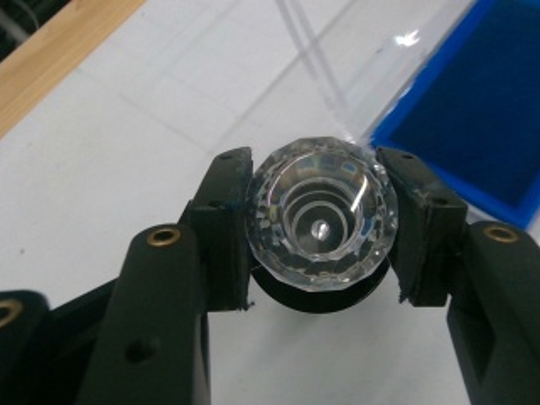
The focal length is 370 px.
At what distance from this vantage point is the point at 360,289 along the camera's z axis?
108mm

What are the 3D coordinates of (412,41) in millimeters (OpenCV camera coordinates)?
(88, -99, 219)

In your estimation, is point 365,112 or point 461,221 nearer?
point 461,221

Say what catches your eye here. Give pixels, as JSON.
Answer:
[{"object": "faceted clear knob", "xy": [321, 221]}]

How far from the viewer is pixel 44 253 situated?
21.7 centimetres

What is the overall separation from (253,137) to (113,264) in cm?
10.4

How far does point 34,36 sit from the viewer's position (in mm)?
337

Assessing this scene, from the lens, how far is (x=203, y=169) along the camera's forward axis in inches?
8.49

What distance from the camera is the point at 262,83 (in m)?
0.232

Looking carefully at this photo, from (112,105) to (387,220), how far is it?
22.2 cm

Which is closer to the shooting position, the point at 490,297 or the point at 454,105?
the point at 490,297

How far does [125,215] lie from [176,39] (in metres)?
0.134

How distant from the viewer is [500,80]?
0.179m

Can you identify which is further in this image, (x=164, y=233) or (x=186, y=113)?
(x=186, y=113)

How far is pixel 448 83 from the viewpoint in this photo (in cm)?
18.5

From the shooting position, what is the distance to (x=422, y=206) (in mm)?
79

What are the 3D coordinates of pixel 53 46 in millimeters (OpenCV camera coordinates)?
(-183, -132, 322)

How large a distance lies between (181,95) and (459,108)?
0.550 ft
